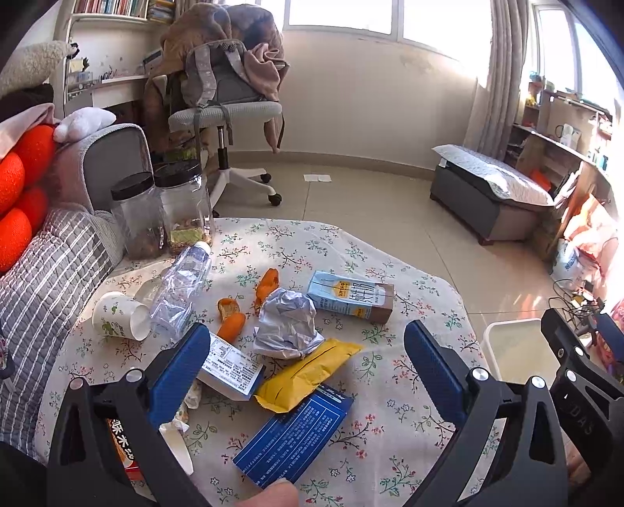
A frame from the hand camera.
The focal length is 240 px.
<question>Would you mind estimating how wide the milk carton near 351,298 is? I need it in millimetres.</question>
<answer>54</answer>
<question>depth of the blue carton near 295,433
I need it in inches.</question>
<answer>6.8</answer>
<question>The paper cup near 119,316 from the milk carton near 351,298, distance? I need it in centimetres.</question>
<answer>31.5</answer>
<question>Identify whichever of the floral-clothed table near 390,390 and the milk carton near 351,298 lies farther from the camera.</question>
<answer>milk carton</answer>
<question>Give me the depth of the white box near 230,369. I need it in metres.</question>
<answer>0.226</answer>
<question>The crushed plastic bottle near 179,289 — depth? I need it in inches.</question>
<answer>11.8</answer>
